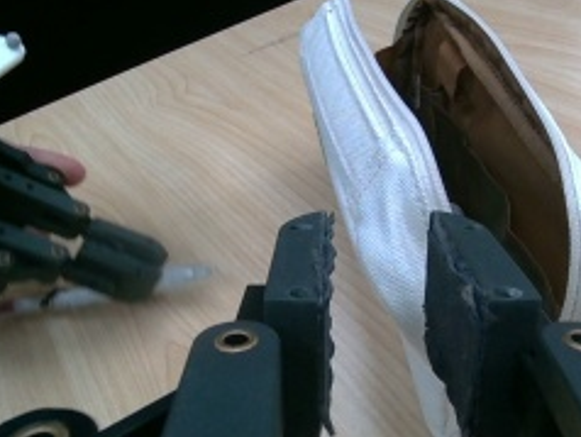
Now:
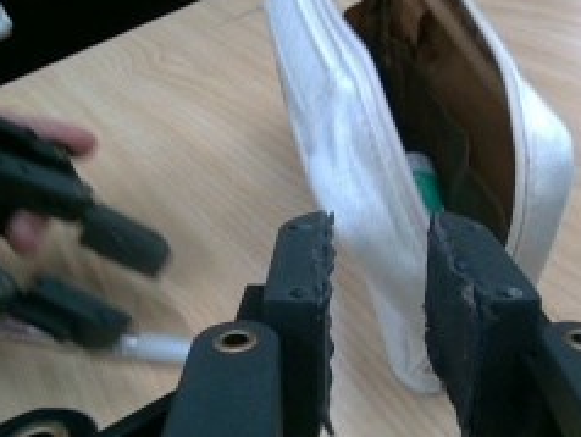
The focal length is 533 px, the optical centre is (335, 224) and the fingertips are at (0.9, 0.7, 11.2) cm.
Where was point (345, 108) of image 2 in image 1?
[397, 183]
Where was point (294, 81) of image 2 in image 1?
[337, 142]
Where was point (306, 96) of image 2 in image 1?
[352, 161]
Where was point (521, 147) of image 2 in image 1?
[575, 226]
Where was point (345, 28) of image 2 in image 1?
[390, 90]
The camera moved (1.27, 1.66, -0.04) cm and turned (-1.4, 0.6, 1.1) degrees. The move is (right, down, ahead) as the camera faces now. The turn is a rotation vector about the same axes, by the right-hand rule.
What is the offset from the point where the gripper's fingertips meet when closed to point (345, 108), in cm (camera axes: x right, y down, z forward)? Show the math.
In image 1: (397, 183)
Lens distortion: small
Corrected for the turn = (397, 183) rotated by (1.4, -0.6, -1.1) degrees = (391, 169)
Disparity in y = 169 - 108 = 61 px
Pixels from centre = 169 - 224 = -55 px
Depth = (focal length * move down - pixels from centre * move ahead) / disparity = (533 * 1.66 - (-55) * (-0.04)) / 61 = (884.78 - 2.2) / 61 = 882.58 / 61 = 14.5 cm
Right of the camera = (x - centre x) * depth / focal length = (345 - 335) * 14.5 / 533 = 0.3 cm
Down from the camera = (y - centre y) * depth / focal length = (108 - 224) * 14.5 / 533 = -3.2 cm
Offset = (right, down, depth) - fingertips = (0.3, -3.2, 14.5) - (0.9, 0.7, 11.2) = (-0.6, -3.9, 3.3) cm
Between the fingers? no
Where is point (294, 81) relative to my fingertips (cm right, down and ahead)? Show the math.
In image 1: (337, 142)
Lens distortion: small
Corrected for the turn = (337, 142) rotated by (1.4, -0.6, -1.1) degrees = (330, 129)
Disparity in y = 129 - 81 = 48 px
Pixels from centre = 129 - 224 = -95 px
Depth = (focal length * move down - pixels from centre * move ahead) / disparity = (533 * 1.66 - (-95) * (-0.04)) / 48 = (884.78 - 3.8) / 48 = 880.98 / 48 = 18.4 cm
Right of the camera = (x - centre x) * depth / focal length = (294 - 335) * 18.4 / 533 = -1.4 cm
Down from the camera = (y - centre y) * depth / focal length = (81 - 224) * 18.4 / 533 = -4.9 cm
Offset = (right, down, depth) - fingertips = (-1.4, -4.9, 18.4) - (0.9, 0.7, 11.2) = (-2.3, -5.6, 7.2) cm
Between the fingers? no
